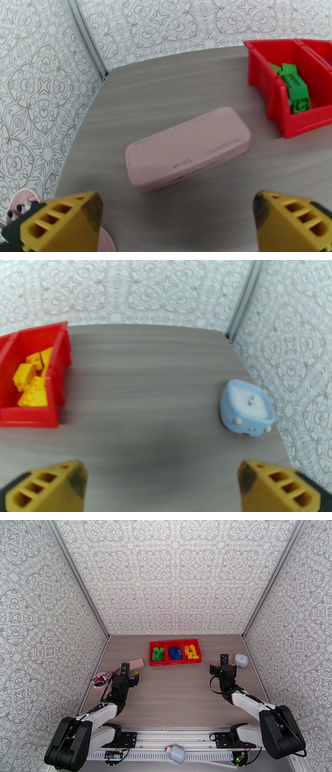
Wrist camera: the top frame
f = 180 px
Query: Before grasping the flat pink case at column 188, row 147, does the gripper need to go left?
Result: No
Query: The gripper tips — how far from the green legos at column 296, row 89?
Result: Something like 22.4 cm.
Query: Checking: how far is the flat pink case at column 188, row 147 from my camera right now?
Result: Depth: 20.8 cm.
